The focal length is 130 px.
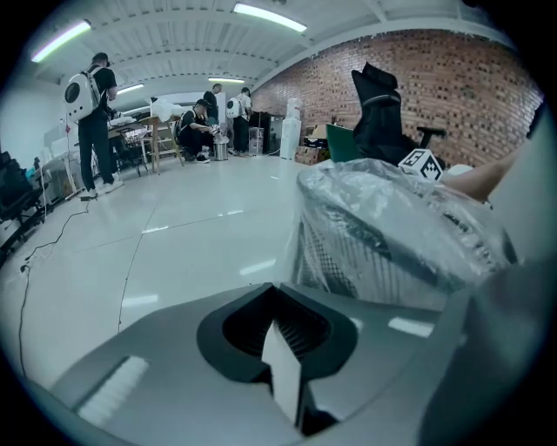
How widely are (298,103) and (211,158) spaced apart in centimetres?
208.2

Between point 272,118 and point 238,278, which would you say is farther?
point 272,118

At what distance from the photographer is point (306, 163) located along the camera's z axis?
2.21m

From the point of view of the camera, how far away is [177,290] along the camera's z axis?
256 millimetres

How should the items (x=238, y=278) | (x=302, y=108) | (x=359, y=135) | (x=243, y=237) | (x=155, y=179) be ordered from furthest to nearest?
1. (x=302, y=108)
2. (x=155, y=179)
3. (x=359, y=135)
4. (x=243, y=237)
5. (x=238, y=278)

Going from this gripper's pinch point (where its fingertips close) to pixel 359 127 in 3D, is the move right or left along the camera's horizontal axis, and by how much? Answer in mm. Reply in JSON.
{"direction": "right", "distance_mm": 564}

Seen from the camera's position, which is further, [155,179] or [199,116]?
[199,116]

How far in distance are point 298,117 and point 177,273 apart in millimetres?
3130

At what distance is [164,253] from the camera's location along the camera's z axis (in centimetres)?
34.5

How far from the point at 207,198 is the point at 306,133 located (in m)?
2.20

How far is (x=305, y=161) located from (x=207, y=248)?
2305 millimetres

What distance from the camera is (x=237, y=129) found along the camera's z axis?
98.48 inches

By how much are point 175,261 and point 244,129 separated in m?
3.11

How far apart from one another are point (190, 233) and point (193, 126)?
2.20m

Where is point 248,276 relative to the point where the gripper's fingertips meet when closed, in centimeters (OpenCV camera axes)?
(-7.6, 8.8, 20.9)

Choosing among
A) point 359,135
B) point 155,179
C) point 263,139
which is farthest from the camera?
point 263,139

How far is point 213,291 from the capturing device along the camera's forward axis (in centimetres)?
27.2

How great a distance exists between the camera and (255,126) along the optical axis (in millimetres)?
3408

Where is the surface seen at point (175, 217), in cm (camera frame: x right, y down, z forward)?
(-46.0, -1.9, 52.4)

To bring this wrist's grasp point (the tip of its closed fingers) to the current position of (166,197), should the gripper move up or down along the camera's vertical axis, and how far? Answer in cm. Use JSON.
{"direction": "up", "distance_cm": 21.3}

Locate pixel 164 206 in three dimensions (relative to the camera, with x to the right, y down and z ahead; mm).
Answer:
(-620, -87, 612)

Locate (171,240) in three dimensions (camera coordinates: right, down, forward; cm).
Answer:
(-36.6, 6.9, 39.5)

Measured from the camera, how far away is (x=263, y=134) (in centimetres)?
338.0

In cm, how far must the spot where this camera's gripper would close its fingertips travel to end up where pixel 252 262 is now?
26.6

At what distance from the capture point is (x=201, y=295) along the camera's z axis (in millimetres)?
258

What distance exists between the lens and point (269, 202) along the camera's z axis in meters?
0.71

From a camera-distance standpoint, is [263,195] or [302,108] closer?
[263,195]
